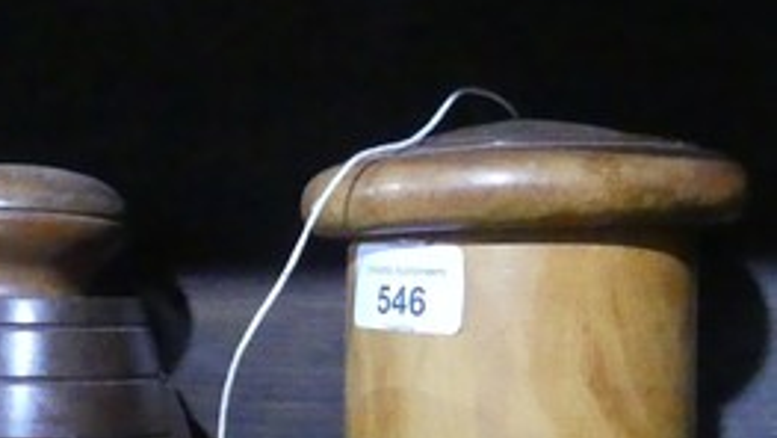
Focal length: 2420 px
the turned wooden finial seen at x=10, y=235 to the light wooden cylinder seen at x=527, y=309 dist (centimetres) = 13
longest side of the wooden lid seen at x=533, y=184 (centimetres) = 10
